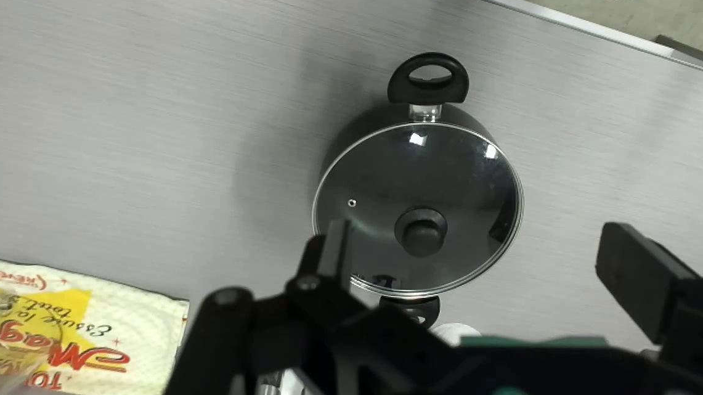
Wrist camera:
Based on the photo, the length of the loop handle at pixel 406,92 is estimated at 8.1 cm.
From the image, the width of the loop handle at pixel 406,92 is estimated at 5.5 cm.
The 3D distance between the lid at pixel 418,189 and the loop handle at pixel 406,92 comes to 11.4 cm.
